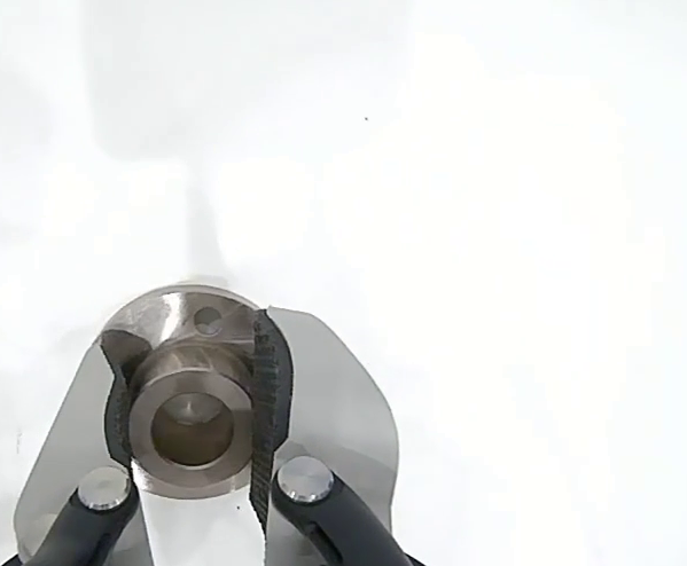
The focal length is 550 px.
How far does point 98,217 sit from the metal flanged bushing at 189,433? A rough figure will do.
2 inches
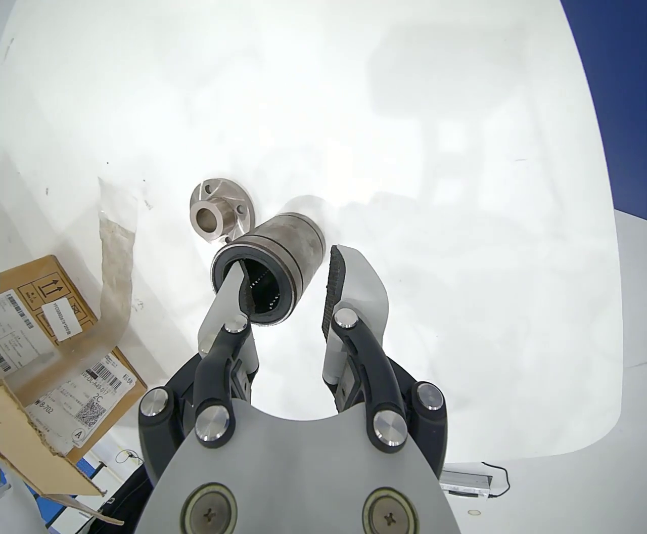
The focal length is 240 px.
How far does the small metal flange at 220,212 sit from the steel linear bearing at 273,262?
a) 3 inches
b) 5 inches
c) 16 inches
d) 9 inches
a
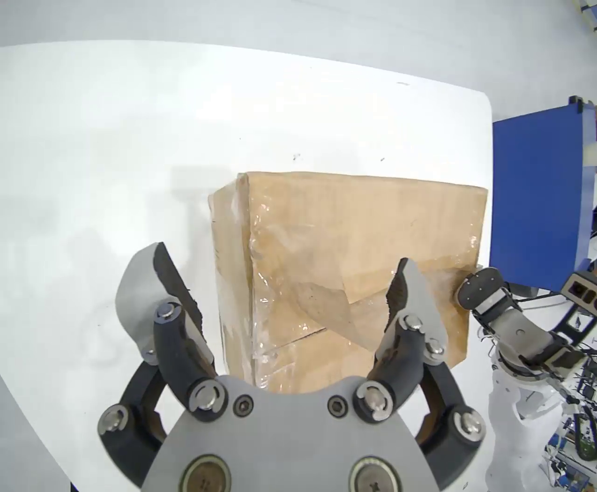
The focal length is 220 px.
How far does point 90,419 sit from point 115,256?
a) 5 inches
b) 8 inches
b
